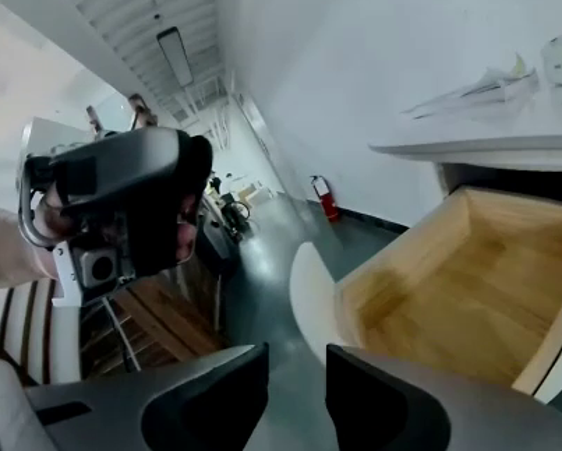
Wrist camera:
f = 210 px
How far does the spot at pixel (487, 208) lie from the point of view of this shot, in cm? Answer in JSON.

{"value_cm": 24.1}

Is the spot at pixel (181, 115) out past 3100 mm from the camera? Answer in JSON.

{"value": true}

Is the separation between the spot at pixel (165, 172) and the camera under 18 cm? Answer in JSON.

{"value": true}

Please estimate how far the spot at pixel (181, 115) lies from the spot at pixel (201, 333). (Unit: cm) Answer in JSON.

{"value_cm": 438.5}

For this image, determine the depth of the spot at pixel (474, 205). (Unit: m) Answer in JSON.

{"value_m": 0.263}

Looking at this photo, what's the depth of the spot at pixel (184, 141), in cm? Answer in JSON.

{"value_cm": 9.9}

